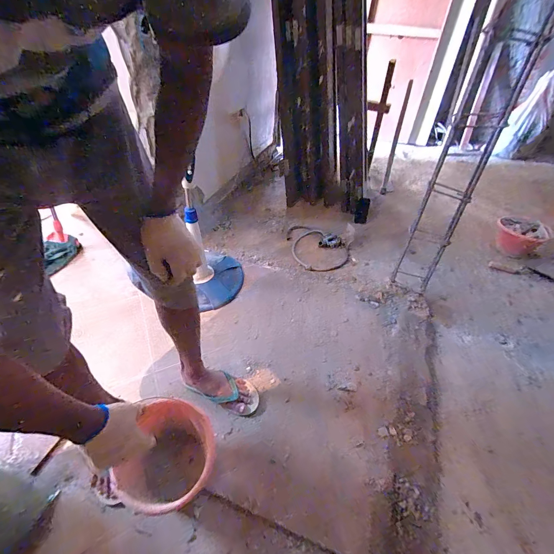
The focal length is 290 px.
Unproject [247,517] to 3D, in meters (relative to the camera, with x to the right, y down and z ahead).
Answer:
(-0.078, 0.629, 0.768)

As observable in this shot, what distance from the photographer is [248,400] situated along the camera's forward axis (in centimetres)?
96.4

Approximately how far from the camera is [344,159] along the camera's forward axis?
213.3cm

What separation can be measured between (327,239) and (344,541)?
1.439 m

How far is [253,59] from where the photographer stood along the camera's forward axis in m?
2.212

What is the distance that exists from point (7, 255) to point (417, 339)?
1291mm

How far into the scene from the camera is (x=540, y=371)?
3.809 ft

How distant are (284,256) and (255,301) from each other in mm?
441

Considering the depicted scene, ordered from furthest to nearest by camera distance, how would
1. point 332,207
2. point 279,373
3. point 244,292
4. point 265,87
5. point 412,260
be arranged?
point 265,87
point 332,207
point 412,260
point 244,292
point 279,373

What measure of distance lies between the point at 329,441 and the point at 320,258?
1030 mm

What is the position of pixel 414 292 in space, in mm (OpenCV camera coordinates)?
(632, 72, 1355)

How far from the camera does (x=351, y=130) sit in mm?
1983

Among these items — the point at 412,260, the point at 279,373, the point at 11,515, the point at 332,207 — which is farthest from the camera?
the point at 332,207

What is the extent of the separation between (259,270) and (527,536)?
1311 millimetres

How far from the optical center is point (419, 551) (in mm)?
734

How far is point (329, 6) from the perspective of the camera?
160.6 cm

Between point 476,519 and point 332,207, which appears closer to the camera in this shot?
point 476,519

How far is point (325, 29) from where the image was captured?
5.548 ft

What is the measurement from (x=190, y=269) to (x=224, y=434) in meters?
0.574

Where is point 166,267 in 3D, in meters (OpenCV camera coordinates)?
(-0.226, -0.020, 0.604)

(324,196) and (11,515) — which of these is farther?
(324,196)

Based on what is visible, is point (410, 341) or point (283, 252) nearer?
point (410, 341)

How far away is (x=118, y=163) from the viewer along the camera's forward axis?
0.554m
